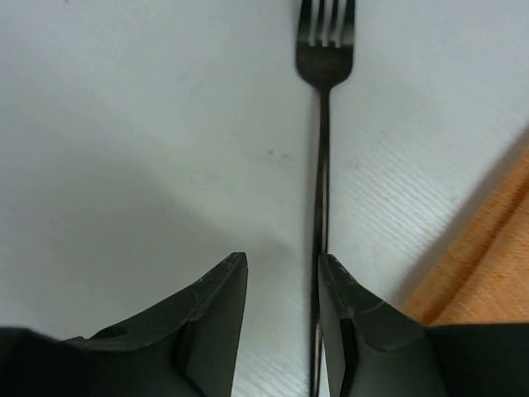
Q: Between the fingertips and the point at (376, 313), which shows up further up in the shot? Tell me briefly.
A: The fingertips are further up in the shot.
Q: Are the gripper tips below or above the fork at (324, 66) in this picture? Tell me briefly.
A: The gripper tips appear below the fork at (324, 66) in the picture.
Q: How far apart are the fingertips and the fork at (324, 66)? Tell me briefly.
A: Distance is 3.5 inches.
